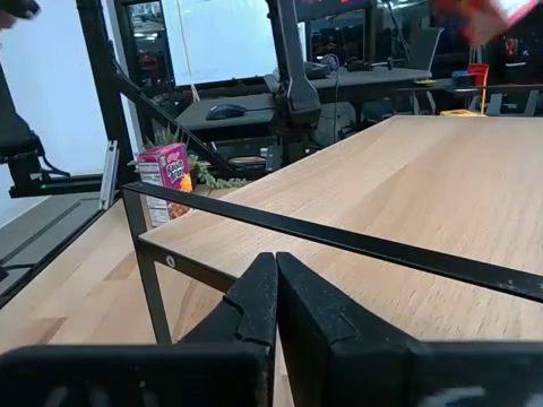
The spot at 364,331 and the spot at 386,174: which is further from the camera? The spot at 386,174 is further away.
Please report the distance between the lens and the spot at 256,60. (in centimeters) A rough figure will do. Roughly 282 centimeters from the viewpoint.
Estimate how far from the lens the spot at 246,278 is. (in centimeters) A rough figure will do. 8 centimeters.
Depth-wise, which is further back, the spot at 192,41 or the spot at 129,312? The spot at 192,41 is the farther one.
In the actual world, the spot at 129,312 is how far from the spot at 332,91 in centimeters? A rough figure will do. I get 88 centimeters.
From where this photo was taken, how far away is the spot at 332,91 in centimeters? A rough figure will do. Approximately 108 centimeters.
